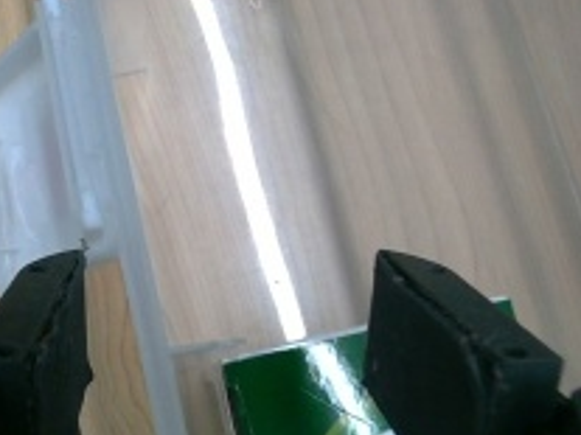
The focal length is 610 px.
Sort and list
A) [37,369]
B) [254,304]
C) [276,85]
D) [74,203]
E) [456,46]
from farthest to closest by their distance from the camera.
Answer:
[456,46] → [276,85] → [254,304] → [74,203] → [37,369]

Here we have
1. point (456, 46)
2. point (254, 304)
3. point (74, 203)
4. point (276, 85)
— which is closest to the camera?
point (74, 203)

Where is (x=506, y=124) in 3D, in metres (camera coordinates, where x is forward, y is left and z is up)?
(0.272, -0.086, 0.037)

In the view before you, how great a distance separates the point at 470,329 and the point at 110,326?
16.5 centimetres

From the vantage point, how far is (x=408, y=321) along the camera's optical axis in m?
0.091

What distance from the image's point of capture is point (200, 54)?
254mm

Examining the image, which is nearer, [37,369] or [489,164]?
[37,369]

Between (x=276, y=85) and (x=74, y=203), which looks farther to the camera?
(x=276, y=85)

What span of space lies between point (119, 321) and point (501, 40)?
0.199m

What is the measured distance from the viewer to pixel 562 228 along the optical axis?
0.264 meters

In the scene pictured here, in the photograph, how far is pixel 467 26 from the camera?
0.282 meters

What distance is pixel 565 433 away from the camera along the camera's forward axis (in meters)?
0.070

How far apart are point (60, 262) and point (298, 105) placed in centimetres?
17.8

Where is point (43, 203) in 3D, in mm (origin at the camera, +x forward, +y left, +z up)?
(159, 68, 4)

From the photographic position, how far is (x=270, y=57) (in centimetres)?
26.0

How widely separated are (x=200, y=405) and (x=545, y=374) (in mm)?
162

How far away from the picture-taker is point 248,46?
0.260m

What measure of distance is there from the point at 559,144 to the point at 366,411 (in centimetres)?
17.5

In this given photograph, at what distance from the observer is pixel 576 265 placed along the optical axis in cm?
26.1

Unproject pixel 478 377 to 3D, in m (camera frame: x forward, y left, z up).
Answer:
(0.074, -0.021, -0.019)

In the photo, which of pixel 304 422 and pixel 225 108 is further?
pixel 225 108

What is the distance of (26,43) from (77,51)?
0.030 meters

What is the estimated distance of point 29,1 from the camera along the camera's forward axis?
9.71 inches
